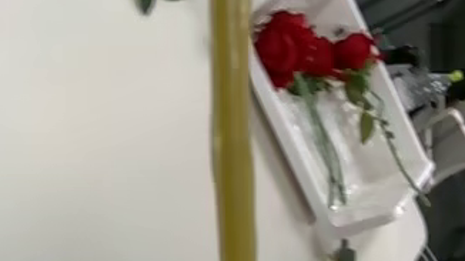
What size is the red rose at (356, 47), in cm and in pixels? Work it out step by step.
Actual size ≈ 5.9 cm
Edge pixels: (356, 33), (356, 70)
Apparent size = 70 − 33 = 37 px
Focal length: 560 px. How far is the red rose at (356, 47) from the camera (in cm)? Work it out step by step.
Depth = focal length × actual size ÷ apparent size = 560 × 5.9 ÷ 37 = 89.3 cm
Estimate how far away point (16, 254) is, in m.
0.465
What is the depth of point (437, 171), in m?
2.009
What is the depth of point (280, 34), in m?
0.794
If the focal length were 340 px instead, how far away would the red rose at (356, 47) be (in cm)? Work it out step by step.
Depth = focal length × actual size ÷ apparent size = 340 × 5.9 ÷ 37 = 54.2 cm
